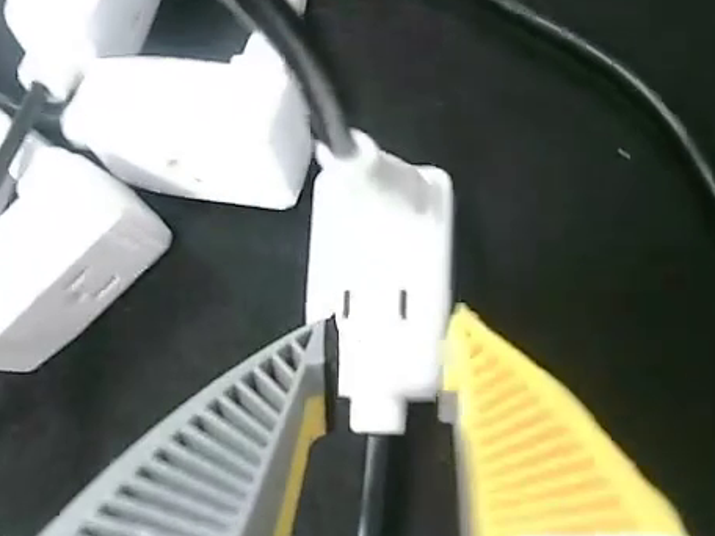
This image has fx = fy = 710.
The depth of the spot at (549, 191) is 0.174 metres.
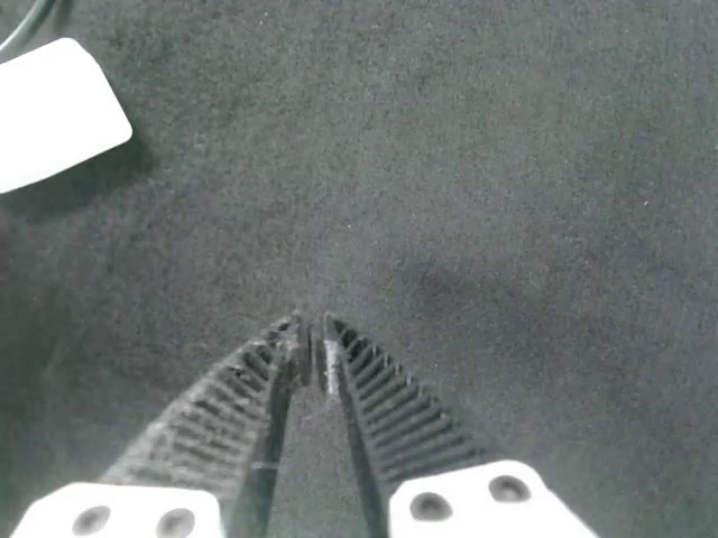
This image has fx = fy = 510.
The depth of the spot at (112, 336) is 0.173 metres.
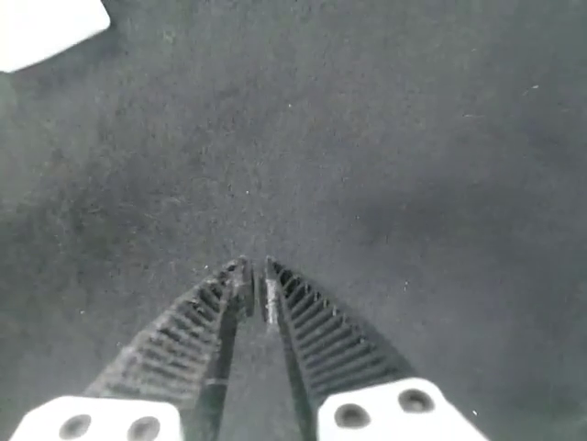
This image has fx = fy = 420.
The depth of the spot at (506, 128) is 0.195 metres.
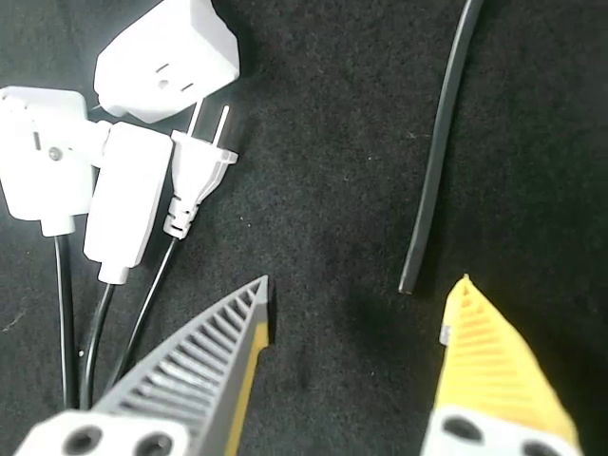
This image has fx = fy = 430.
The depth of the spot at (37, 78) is 0.221 metres.
